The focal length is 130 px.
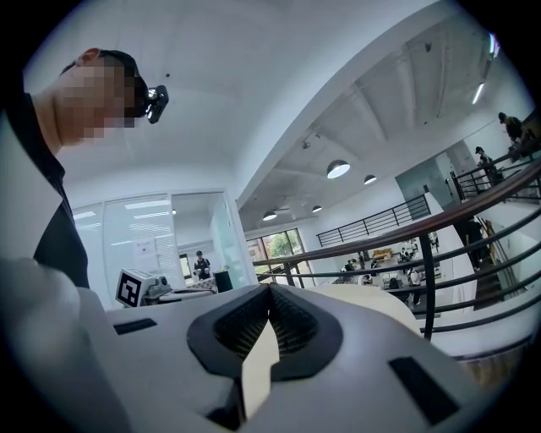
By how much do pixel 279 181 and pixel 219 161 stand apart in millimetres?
2832

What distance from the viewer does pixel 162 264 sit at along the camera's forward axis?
4.405 feet

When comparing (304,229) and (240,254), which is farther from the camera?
(304,229)

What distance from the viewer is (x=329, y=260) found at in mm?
7435

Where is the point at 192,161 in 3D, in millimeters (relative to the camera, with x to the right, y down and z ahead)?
(-1467, -1046, 2036)

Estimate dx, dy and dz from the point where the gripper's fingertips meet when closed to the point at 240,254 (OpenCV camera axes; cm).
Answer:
(-48.9, 54.5, 185.9)

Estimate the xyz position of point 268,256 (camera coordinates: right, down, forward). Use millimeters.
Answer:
(-152, 1859, 5919)

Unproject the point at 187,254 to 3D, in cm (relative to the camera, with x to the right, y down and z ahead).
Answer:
(-275.3, 122.3, 365.1)

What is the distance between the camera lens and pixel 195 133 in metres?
2.00

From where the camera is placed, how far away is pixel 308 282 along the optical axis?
6.57m

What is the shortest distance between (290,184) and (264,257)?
138.42 inches

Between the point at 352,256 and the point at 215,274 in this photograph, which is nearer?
the point at 215,274

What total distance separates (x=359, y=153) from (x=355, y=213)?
2.96m

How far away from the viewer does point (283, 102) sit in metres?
1.09

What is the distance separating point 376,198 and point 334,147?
335.6 cm

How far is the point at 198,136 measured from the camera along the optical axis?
6.870 feet

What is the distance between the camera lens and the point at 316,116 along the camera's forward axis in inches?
39.19

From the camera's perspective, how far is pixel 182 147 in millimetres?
2001

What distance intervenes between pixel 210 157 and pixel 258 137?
124.7 centimetres

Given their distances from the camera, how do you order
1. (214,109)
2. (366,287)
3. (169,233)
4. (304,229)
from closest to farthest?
(366,287) → (169,233) → (214,109) → (304,229)

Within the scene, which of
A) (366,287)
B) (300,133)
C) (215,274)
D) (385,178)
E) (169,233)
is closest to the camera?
(366,287)

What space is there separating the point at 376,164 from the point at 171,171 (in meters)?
7.15

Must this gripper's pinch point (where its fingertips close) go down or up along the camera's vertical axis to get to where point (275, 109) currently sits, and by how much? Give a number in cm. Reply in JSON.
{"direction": "up", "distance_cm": 129.1}

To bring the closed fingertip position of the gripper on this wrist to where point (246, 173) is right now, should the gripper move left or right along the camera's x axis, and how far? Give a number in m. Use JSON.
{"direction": "left", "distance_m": 0.383}

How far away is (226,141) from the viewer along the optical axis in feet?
8.00

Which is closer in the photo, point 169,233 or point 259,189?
point 169,233

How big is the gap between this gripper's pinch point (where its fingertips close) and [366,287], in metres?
0.83
